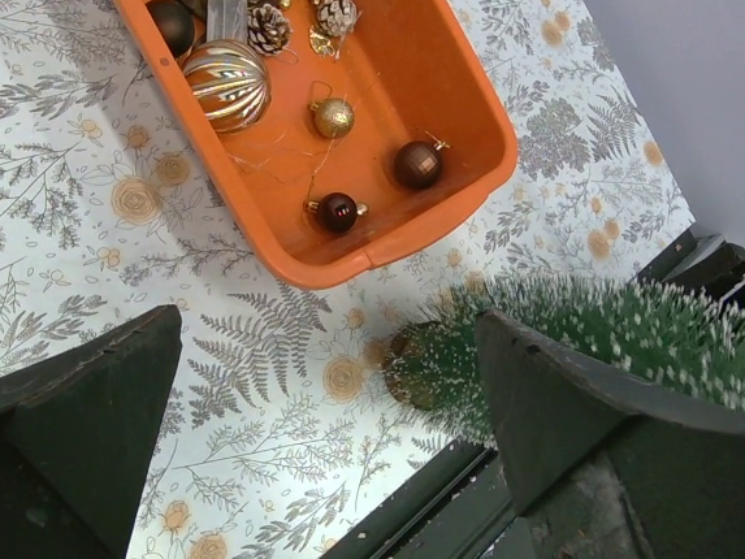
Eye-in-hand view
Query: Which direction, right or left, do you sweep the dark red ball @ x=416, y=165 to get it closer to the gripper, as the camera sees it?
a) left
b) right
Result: a
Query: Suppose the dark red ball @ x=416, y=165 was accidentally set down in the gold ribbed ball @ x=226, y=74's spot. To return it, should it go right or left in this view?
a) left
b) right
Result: b
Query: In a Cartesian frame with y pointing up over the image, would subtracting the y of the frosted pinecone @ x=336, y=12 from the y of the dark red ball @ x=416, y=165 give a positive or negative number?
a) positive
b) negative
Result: b
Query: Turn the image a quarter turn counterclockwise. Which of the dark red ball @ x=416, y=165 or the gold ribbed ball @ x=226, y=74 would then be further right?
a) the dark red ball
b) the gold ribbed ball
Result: a
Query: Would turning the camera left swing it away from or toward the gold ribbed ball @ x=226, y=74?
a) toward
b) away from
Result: a
